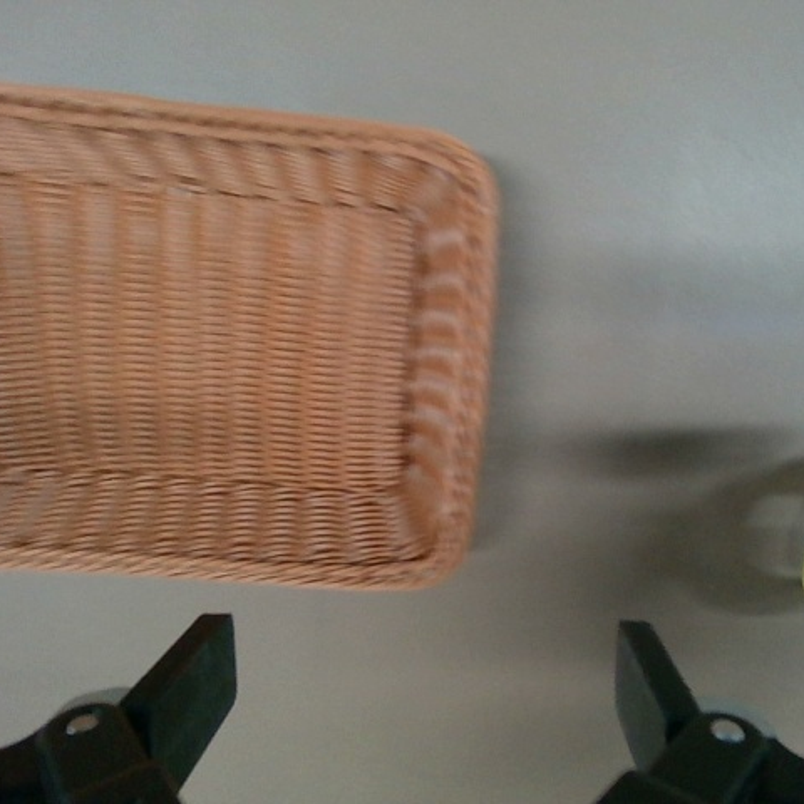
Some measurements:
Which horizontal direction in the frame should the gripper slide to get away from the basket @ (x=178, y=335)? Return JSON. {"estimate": "right"}
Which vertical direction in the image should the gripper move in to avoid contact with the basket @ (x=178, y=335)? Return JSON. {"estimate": "down"}
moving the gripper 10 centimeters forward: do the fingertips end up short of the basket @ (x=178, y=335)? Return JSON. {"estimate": true}
